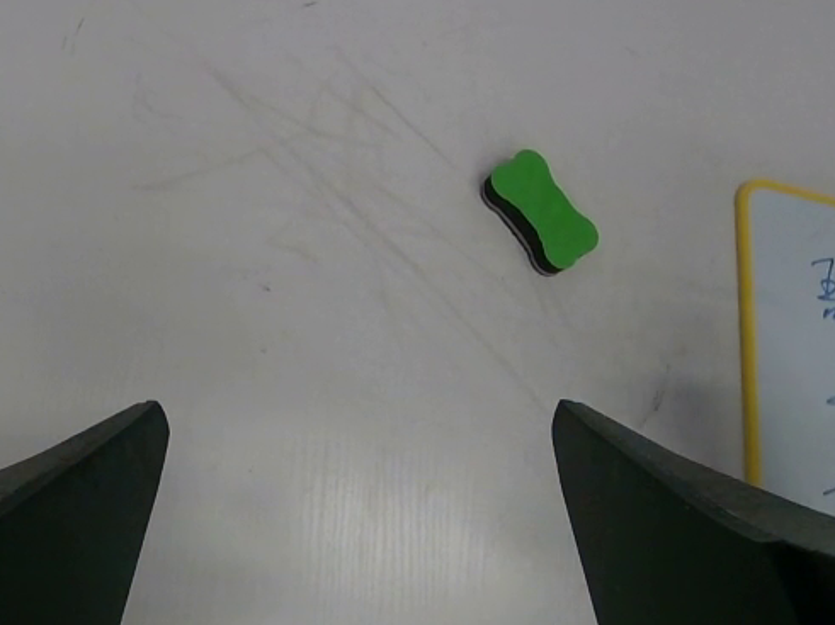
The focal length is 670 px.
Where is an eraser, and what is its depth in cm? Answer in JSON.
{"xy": [555, 235], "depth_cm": 38.7}
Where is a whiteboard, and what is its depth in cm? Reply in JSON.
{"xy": [820, 257], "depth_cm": 45.5}
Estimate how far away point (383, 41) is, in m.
0.406
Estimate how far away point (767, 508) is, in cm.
8.7
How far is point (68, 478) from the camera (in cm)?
10.3
